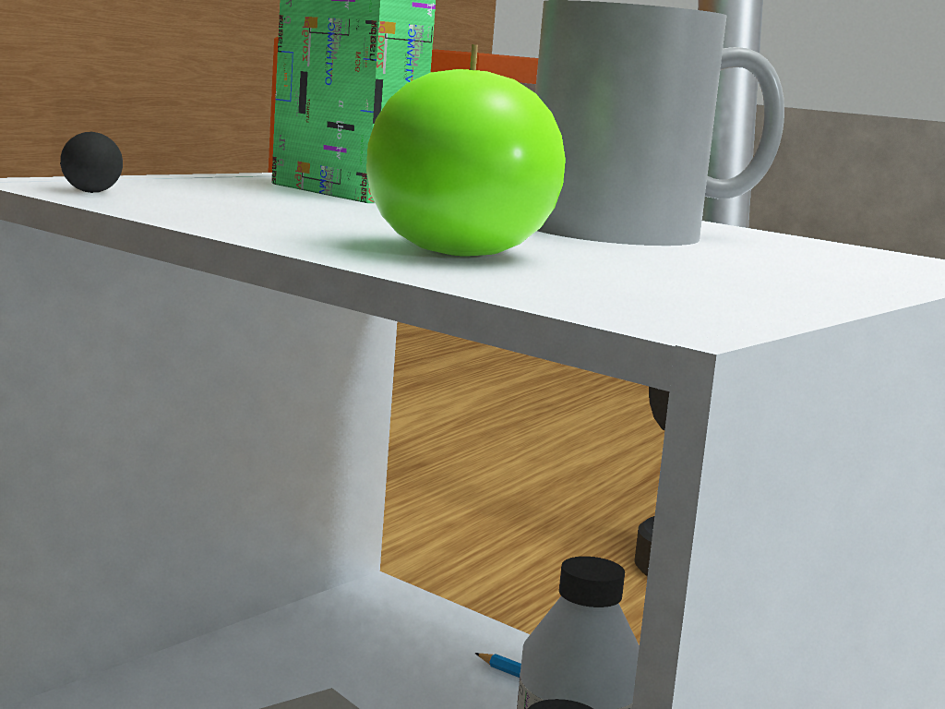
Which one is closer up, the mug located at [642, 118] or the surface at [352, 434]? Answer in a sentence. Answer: The mug located at [642, 118] is the nearer one.
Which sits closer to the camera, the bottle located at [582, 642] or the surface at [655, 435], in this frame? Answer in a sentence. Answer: The bottle located at [582, 642] is closer.
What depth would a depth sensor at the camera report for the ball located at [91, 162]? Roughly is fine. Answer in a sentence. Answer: It's about 0.62 meters away.
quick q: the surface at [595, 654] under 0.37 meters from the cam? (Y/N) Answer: N
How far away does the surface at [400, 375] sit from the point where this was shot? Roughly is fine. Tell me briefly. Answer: About 1.58 meters from the camera.
